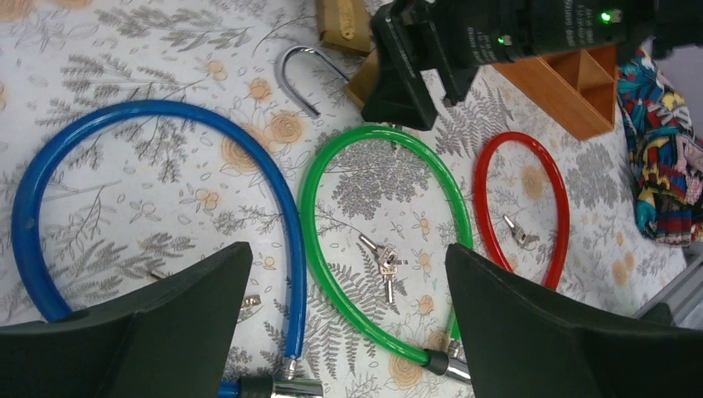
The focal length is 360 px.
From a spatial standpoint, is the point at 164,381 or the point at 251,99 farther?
the point at 251,99

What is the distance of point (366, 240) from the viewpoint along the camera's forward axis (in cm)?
32.7

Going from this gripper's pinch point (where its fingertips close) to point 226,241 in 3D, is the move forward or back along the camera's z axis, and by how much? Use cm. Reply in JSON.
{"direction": "forward", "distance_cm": 12.0}

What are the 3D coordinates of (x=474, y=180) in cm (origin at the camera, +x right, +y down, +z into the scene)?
(14.0, -2.6, 41.1)

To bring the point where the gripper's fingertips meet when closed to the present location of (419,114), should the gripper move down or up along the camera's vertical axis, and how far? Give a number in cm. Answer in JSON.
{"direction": "up", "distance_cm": 9.0}

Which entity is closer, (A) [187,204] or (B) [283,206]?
(A) [187,204]

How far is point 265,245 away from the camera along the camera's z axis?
0.928 ft

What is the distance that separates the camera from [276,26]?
0.324 meters

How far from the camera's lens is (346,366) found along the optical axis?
297 millimetres

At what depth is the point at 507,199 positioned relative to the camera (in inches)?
17.12

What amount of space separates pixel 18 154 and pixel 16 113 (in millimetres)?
27

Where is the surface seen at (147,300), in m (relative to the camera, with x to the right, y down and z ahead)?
(-0.049, 0.023, 0.084)

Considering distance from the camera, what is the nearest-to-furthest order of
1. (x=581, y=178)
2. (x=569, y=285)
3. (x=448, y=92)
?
(x=448, y=92)
(x=569, y=285)
(x=581, y=178)

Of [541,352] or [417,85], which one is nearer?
[541,352]

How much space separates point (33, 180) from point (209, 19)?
17.7 cm

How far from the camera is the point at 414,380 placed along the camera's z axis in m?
0.326

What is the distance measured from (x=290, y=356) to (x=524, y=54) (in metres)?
0.269

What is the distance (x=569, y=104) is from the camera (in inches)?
19.01

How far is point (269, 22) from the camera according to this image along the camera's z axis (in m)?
0.320

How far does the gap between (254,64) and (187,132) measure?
8.5 cm

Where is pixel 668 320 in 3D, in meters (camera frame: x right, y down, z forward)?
(0.488, 0.182, 0.545)

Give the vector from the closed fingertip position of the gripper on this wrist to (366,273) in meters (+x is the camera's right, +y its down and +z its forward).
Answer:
(0.014, 0.045, 0.172)

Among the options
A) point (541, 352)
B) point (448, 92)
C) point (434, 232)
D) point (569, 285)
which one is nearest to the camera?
point (541, 352)

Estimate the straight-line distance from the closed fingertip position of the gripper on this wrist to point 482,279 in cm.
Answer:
5.9

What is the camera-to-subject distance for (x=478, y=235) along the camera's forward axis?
400 mm

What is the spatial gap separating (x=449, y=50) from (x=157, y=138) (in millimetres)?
223

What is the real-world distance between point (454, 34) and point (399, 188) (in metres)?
0.152
